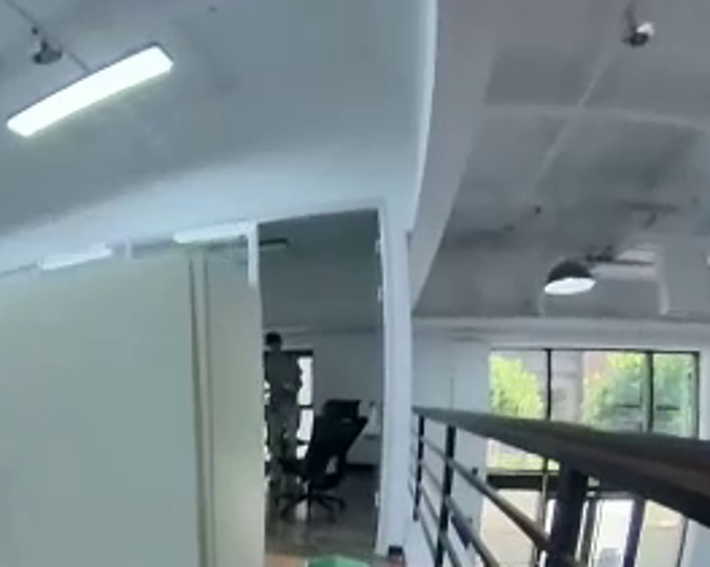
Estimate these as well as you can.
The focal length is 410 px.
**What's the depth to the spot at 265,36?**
297.6 cm

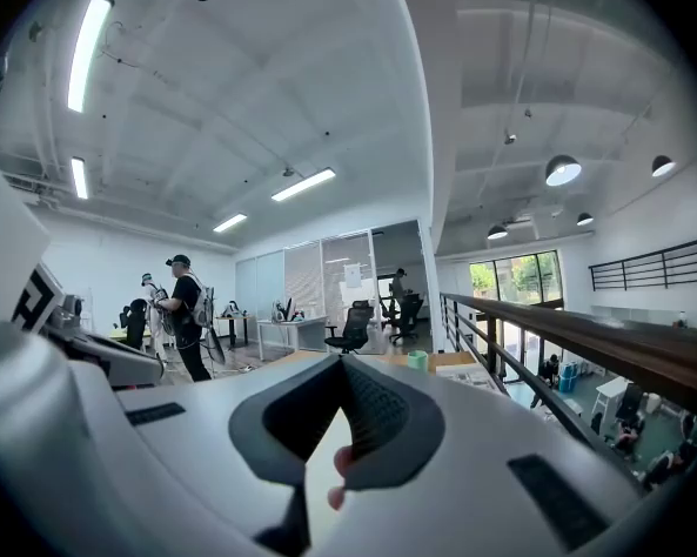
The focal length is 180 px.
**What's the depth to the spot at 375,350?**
321.5 cm

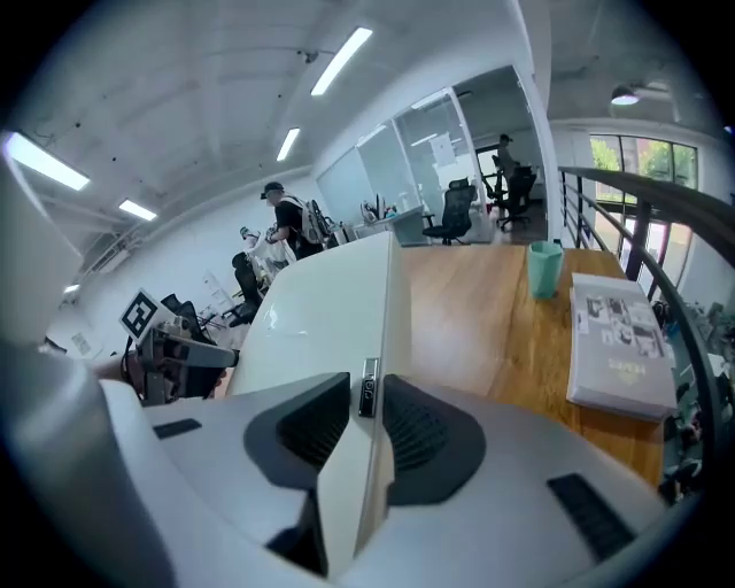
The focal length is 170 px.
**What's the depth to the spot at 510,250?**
47.4 cm

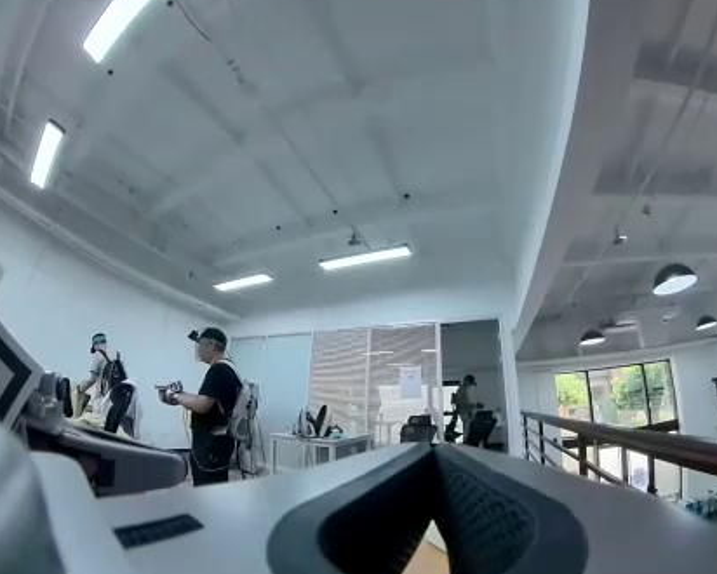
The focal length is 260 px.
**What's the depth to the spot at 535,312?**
246.9 cm

